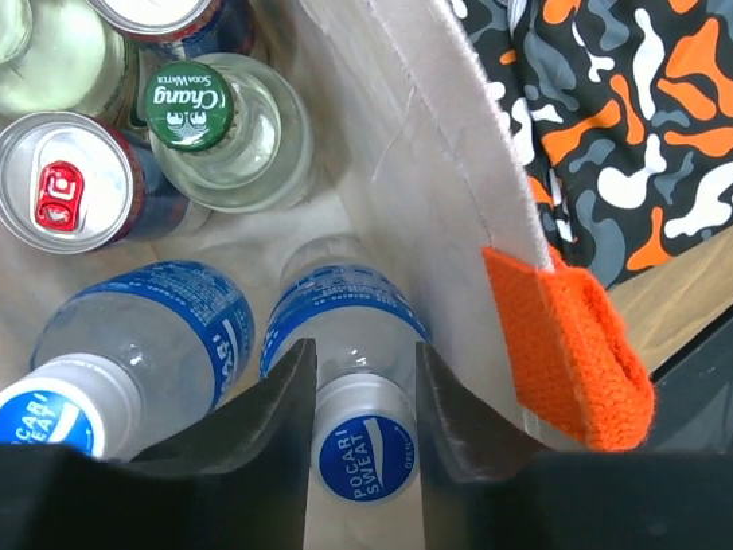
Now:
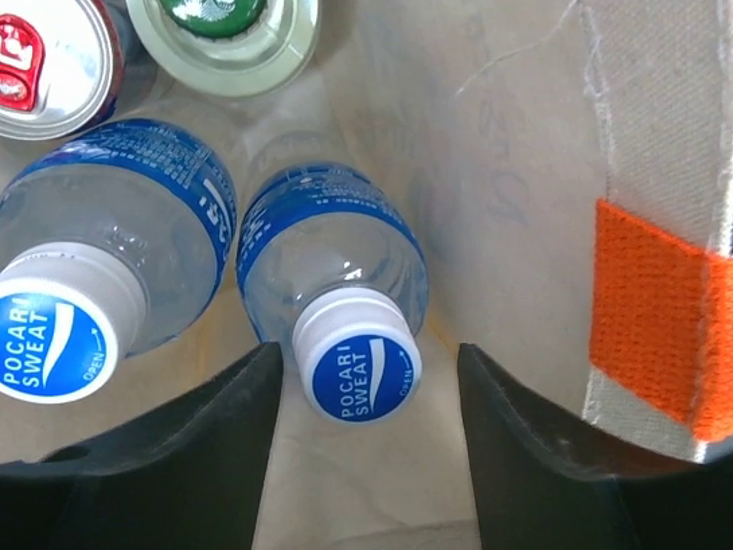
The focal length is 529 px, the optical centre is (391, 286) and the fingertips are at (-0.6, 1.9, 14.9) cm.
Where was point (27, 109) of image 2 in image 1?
[69, 230]
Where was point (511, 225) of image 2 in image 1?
[462, 290]
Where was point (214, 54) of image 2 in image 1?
[205, 168]
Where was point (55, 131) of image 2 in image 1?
[89, 245]
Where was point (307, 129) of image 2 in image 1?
[323, 238]
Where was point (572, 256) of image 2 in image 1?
[489, 303]
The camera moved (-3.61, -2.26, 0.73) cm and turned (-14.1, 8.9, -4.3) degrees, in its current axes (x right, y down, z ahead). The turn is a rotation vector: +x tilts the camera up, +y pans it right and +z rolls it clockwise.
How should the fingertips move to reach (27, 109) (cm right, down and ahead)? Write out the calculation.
Same point in image 1: (69, 230)
Lens distortion: small
With the camera's turn undone = (69, 230) rotated by (14.1, -8.9, 4.3) degrees = (-74, 42)
Parallax in x = -74 − 27 = -101 px
Pixels from centre = -74 − 391 = -465 px
Depth = (focal length × move right − pixels from centre × move ahead) ÷ parallax = (529 × (-3.61) − (-465) × 0.73) ÷ (-101) = (-1909.69 − (-339.45)) ÷ (-101) = -1570.24 ÷ (-101) = 15.5 cm
Right of the camera ≈ -10.8 cm
Down from the camera ≈ -5.3 cm
Offset = (right, down, depth) − fingertips = (-10.8, -5.3, 15.5) − (-0.6, 1.9, 14.9) = (-10.2, -7.2, 0.6) cm
If I closed now, would that point be between the fingertips? no
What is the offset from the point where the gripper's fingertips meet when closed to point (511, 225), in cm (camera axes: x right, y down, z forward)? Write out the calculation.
Same point in image 1: (462, 290)
Lens distortion: small
With the camera's turn undone = (462, 290) rotated by (14.1, -8.9, 4.3) degrees = (384, 160)
Parallax in x = 384 − 511 = -127 px
Pixels from centre = 384 − 391 = -7 px
Depth = (focal length × move right − pixels from centre × move ahead) ÷ parallax = (529 × (-3.61) − (-7) × 0.73) ÷ (-127) = (-1909.69 − (-5.11)) ÷ (-127) = -1904.58 ÷ (-127) = 15.0 cm
Right of the camera = (x − centre x) × depth ÷ focal length = (511 − 391) × 15.0 ÷ 529 = 3.4 cm
Down from the camera = (y − centre y) × depth ÷ focal length = (225 − 286) × 15.0 ÷ 529 = -1.7 cm
Offset = (right, down, depth) − fingertips = (3.4, -1.7, 15.0) − (-0.6, 1.9, 14.9) = (4.0, -3.6, 0.1) cm
If I closed now, would that point be between the fingertips? no
